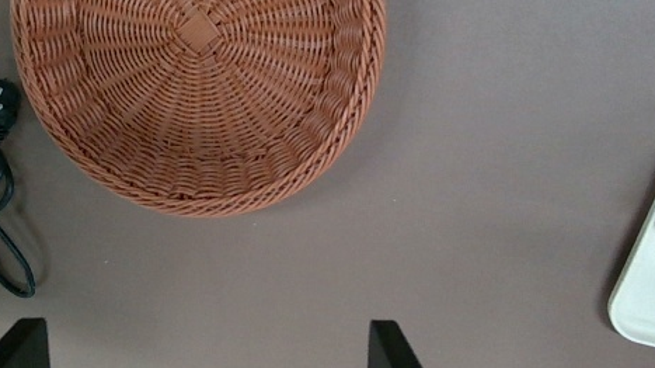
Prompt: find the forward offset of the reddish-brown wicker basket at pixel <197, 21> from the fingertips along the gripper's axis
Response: About 30.5 cm

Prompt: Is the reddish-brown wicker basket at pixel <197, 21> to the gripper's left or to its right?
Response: Left

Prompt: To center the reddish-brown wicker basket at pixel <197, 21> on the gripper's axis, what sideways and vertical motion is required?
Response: Left: 3.2 cm; up: 11.1 cm

